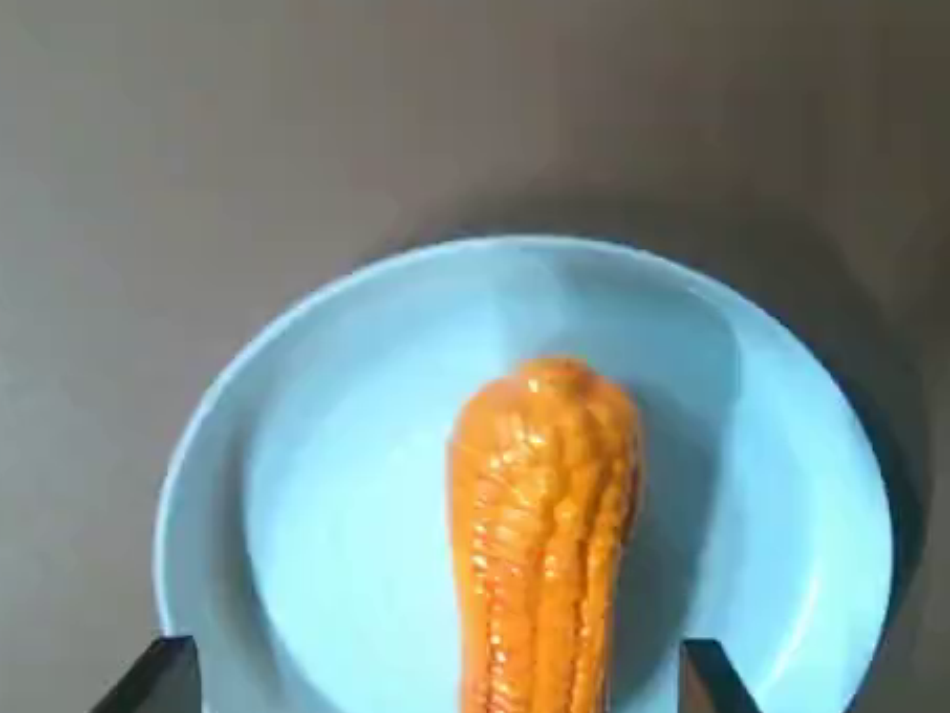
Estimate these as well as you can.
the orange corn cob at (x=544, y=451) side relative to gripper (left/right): right
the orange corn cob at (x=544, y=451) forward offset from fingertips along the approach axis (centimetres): 1.0
